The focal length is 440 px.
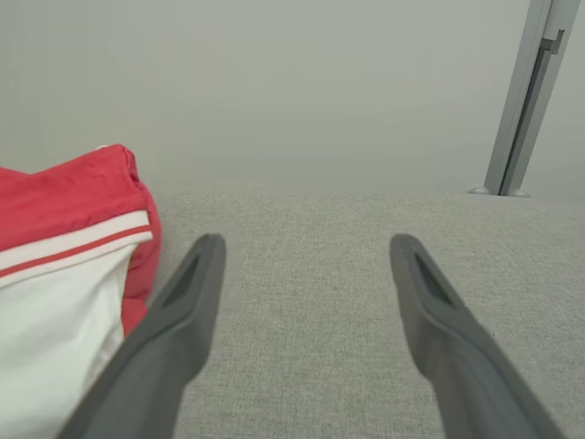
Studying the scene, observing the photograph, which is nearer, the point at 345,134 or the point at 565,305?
the point at 565,305

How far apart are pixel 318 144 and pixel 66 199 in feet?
1.78

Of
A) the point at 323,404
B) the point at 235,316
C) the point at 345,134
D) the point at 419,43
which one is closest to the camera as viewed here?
the point at 323,404

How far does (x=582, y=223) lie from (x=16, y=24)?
0.84m

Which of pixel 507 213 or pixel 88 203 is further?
pixel 507 213

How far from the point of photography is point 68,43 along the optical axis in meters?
0.71

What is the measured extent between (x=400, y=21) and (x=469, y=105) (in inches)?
6.72

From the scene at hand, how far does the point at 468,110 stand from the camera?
0.68m

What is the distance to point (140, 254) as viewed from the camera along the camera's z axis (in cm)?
26.1

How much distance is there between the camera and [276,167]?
77.4cm

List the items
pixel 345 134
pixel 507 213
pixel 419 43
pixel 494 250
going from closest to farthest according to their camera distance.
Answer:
pixel 494 250, pixel 507 213, pixel 419 43, pixel 345 134

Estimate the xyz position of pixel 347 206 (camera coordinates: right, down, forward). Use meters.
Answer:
(0.054, -0.013, 0.410)

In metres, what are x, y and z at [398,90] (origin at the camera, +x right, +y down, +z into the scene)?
(0.169, -0.204, 0.677)

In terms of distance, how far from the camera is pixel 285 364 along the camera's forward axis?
24.2cm

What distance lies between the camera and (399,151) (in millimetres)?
726

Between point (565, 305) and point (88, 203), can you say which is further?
point (565, 305)

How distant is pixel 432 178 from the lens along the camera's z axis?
744 mm

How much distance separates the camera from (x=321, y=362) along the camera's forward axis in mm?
243

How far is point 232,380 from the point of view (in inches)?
9.27

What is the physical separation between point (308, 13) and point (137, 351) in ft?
2.15

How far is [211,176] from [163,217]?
1.367 feet

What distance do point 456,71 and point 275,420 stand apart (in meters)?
0.60

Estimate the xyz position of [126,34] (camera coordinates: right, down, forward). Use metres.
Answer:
(-0.258, -0.290, 0.691)
